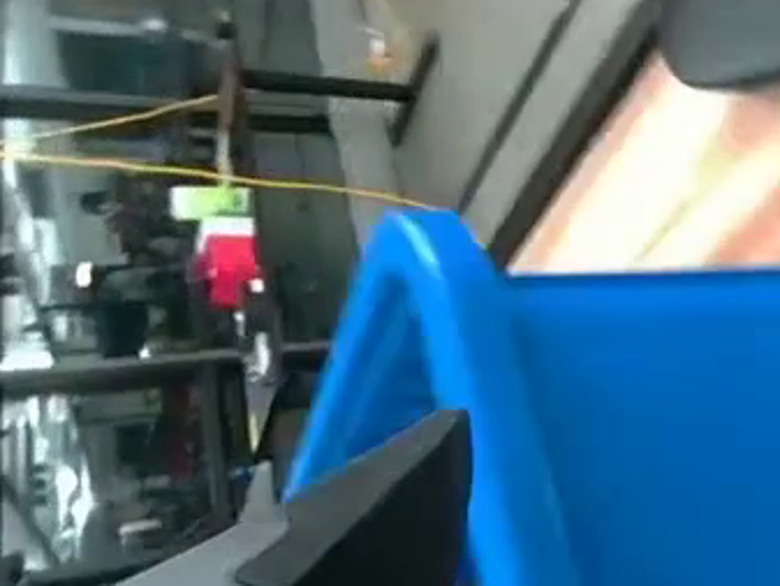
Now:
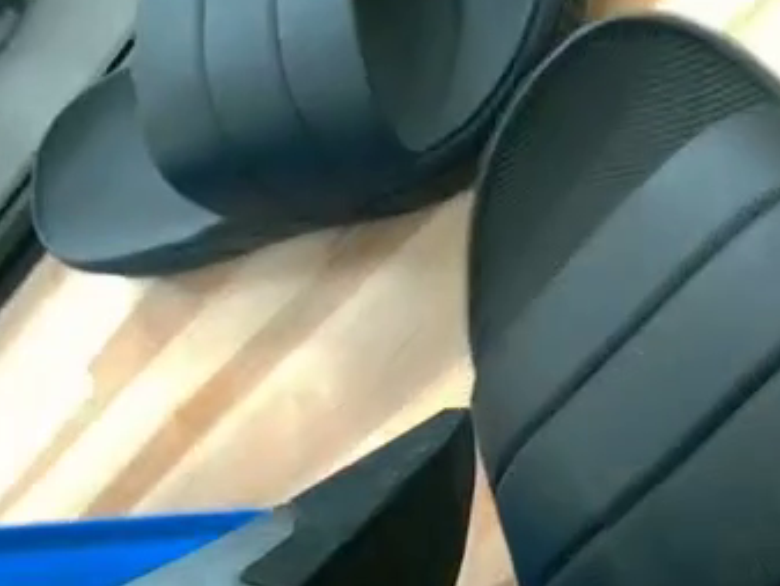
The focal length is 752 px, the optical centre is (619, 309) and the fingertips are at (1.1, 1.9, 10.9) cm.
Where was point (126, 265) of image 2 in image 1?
[735, 83]
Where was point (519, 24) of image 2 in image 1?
out of view
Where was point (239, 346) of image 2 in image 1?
out of view
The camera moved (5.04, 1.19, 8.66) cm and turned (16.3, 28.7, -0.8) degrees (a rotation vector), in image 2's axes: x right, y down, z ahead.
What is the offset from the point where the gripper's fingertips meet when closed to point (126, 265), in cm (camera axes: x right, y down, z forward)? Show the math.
Same point in image 1: (735, 83)
Lens distortion: small
Without the rotation = (735, 83) rotated by (-16.3, -28.7, 0.8) degrees = (349, 301)
Parallax in x = 349 - 126 = 223 px
Pixels from centre = 349 - 619 = -270 px
Depth = (focal length * move right - pixels from centre * move ahead) / parallax = (752 * 5.04 - (-270) * 8.66) / 223 = (3790.08 - (-2338.2)) / 223 = 6128.28 / 223 = 27.5 cm
Right of the camera ≈ -18.3 cm
Down from the camera ≈ -1.6 cm
Offset = (right, down, depth) - fingertips = (-18.3, -1.6, 27.5) - (1.1, 1.9, 10.9) = (-19.4, -3.5, 16.6) cm
Between the fingers? no
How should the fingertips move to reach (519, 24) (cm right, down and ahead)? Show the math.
Same point in image 1: out of view, so can't triangulate
Estimated depth ≈ 19.2 cm
Right of the camera = (x - centre x) * depth / focal length = (519 - 619) * 19.2 / 752 = -2.6 cm
Down from the camera = (y - centre y) * depth / focal length = (24 - 309) * 19.2 / 752 = -7.3 cm
Offset = (right, down, depth) - fingertips = (-2.6, -7.3, 19.2) - (1.1, 1.9, 10.9) = (-3.7, -9.2, 8.3) cm
Between the fingers? no
